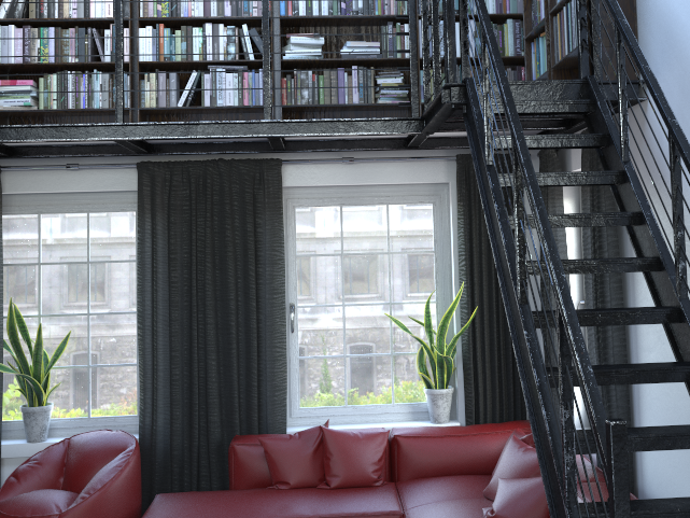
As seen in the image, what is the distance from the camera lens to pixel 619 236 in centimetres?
486

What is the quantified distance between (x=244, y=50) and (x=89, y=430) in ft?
8.83

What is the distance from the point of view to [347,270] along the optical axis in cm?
655

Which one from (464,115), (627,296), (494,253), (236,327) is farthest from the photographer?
(236,327)

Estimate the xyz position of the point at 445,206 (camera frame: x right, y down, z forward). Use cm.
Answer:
(69, -36, 654)

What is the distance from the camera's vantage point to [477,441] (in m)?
6.02

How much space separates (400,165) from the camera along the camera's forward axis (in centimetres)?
640

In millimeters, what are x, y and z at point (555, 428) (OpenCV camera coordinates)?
(637, 508, 2900)

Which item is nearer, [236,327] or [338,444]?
[338,444]

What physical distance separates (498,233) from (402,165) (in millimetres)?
2805

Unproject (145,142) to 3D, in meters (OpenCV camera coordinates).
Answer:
(-1.28, -0.75, 6.18)

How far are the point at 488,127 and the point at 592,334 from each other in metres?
1.70

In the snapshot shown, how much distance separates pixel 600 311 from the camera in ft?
10.8

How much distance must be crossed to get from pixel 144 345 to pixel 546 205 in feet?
8.92

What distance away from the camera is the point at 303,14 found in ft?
20.0

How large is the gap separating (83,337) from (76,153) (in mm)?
1223

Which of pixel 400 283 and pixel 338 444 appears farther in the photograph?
pixel 400 283

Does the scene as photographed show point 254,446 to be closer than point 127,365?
Yes

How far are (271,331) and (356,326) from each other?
2.03 ft

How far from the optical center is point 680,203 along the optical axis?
10.7 ft

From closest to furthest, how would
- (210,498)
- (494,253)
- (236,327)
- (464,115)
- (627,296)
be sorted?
(494,253) < (464,115) < (627,296) < (210,498) < (236,327)

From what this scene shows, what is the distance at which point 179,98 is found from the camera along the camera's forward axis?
622cm

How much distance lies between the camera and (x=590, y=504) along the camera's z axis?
284 cm
